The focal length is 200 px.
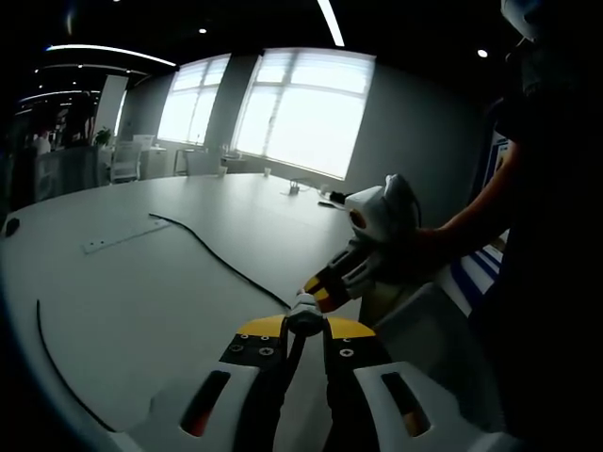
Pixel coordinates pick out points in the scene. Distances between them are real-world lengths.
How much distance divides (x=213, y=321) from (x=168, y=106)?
17.045ft

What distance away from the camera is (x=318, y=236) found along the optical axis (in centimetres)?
78.0

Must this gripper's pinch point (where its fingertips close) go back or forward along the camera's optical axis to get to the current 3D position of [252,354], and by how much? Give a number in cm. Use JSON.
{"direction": "back", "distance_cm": 4.7}

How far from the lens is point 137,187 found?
2.346ft

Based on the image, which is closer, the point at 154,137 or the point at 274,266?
the point at 274,266

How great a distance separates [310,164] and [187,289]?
2477mm

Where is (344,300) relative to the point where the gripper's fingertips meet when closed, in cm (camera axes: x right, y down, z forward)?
(4.4, 2.9, 11.1)

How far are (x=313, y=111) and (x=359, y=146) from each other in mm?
821

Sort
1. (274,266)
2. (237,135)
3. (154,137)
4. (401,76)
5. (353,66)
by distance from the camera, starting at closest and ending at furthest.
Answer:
1. (274,266)
2. (401,76)
3. (353,66)
4. (237,135)
5. (154,137)

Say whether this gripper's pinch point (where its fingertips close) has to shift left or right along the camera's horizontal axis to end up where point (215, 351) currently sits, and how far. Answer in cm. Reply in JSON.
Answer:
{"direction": "left", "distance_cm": 13.2}

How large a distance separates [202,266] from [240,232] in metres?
0.237

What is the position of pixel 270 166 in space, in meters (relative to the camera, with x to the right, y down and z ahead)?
(-0.478, -0.876, 2.678)

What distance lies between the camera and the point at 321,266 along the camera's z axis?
56.5cm

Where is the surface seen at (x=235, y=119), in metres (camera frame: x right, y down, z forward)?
(-1.125, -1.764, 2.727)

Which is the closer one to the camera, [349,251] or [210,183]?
[349,251]

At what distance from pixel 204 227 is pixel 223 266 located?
0.219m

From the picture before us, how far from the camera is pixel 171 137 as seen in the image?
3303 mm

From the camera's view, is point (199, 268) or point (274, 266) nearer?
point (199, 268)

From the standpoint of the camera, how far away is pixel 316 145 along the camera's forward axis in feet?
8.161

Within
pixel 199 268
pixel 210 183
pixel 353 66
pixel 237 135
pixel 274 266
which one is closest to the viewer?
pixel 199 268

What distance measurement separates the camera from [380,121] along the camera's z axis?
2.048m

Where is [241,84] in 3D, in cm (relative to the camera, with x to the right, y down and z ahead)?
(-105.1, -239.8, 255.5)

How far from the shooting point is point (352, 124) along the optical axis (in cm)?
224.9

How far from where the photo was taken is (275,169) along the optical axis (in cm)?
266.7

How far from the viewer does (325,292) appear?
23.5 cm

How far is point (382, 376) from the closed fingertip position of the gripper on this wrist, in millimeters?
68

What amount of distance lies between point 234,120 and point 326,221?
2740mm
